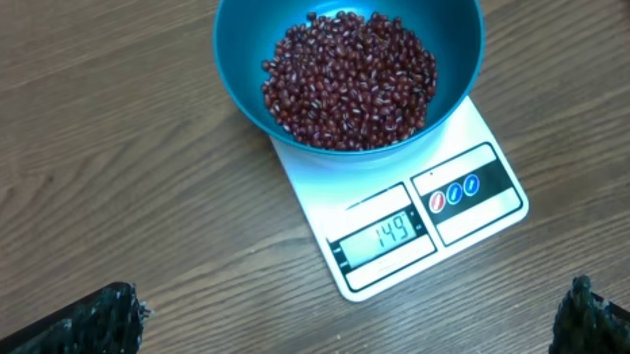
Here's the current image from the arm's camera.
Q1. Report the depth value at point (x=108, y=91).
A1. In this image, the depth of point (x=108, y=91) is roughly 0.390 m.

Q2. Measure point (x=210, y=104) to point (x=404, y=258), straight line.
A2. In the real scene, point (x=210, y=104) and point (x=404, y=258) are separated by 0.204 m, point to point.

Q3. What's the distance from my viewpoint to point (x=600, y=191)?
A3. The picture puts point (x=600, y=191) at a depth of 0.324 m.

Q4. Which is at less depth: point (x=404, y=258) or point (x=210, y=104)?
A4. When point (x=404, y=258) and point (x=210, y=104) are compared by distance to the camera, the closer is point (x=404, y=258).

Q5. If you measured straight from point (x=108, y=91) to point (x=4, y=266) with a ruler, what would you get?
A5. The 3D distance between point (x=108, y=91) and point (x=4, y=266) comes to 0.156 m.

Q6. How far off is point (x=4, y=266) from whoever took this picture?
A6. Seen from the camera, point (x=4, y=266) lies at a depth of 0.353 m.

